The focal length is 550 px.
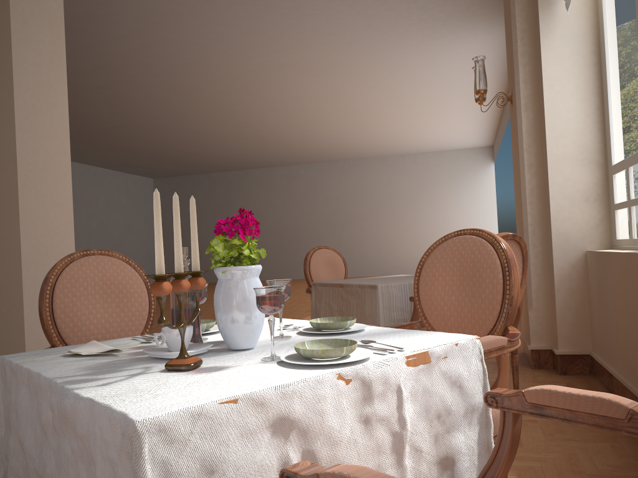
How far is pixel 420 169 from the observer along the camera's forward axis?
59.7 feet

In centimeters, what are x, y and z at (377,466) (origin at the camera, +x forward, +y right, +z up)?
(97, 10, -39)

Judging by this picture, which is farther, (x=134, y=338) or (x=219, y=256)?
(x=134, y=338)

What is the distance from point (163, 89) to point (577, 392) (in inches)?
401

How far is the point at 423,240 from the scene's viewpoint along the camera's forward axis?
59.6ft

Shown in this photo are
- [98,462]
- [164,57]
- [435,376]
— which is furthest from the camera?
[164,57]

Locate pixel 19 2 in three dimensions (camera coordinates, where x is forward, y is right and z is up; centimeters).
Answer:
(474, -257, 209)

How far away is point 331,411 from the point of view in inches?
35.2

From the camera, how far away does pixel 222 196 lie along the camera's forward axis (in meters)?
20.0

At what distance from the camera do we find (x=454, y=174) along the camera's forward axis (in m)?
17.9

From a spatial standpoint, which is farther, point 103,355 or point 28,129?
point 28,129

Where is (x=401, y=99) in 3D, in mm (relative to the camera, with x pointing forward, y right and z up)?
(11602, 1734, 3066)

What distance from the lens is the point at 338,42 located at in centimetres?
822

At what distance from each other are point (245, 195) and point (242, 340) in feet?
62.1

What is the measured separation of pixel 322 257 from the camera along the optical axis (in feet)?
14.5

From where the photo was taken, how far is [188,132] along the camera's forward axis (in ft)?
44.3

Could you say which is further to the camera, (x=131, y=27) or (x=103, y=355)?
(x=131, y=27)

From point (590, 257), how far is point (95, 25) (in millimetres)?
6662

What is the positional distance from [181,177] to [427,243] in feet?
30.4

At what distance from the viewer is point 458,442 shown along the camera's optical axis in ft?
3.63

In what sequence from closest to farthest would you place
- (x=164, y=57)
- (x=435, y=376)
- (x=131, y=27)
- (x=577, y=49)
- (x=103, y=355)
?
(x=435, y=376) → (x=103, y=355) → (x=577, y=49) → (x=131, y=27) → (x=164, y=57)

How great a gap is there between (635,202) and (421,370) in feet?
8.11

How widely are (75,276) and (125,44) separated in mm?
7018
